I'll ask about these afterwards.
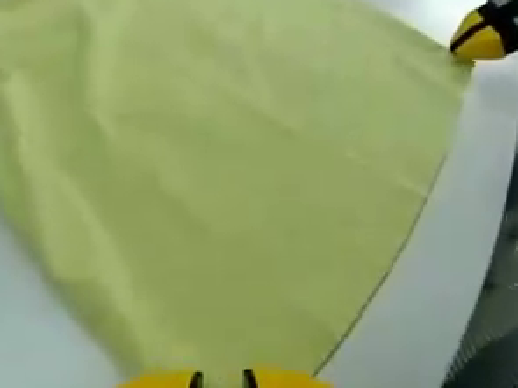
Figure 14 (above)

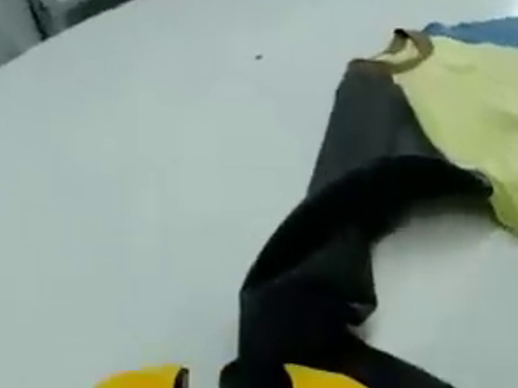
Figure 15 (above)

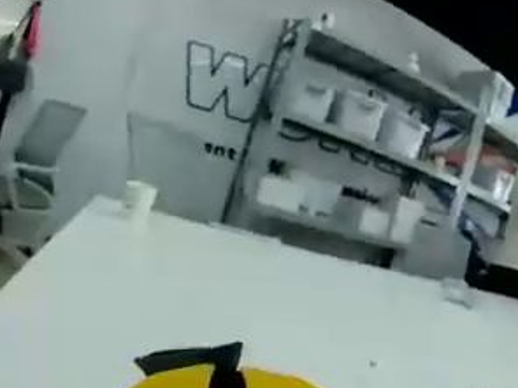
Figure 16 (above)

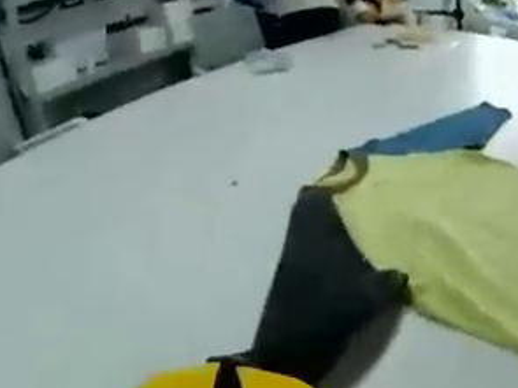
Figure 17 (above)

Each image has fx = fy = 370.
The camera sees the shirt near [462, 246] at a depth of 36 cm.
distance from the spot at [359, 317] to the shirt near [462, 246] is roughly 15 cm
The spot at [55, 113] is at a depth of 212 cm.
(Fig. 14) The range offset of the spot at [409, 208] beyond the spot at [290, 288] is 4 cm.
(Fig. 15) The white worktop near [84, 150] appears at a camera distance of 31 cm.
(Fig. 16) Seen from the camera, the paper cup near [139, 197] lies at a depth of 77 cm.
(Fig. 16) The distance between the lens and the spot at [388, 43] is 282 cm.
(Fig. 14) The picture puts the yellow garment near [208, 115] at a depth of 20 cm.
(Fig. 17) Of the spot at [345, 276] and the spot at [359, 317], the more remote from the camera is the spot at [345, 276].
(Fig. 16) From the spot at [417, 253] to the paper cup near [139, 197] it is 200 cm.
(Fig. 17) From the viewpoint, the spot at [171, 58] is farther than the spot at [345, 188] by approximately 219 cm.
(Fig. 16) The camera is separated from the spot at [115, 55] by 215 cm.
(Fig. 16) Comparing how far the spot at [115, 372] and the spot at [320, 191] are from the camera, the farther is the spot at [320, 191].
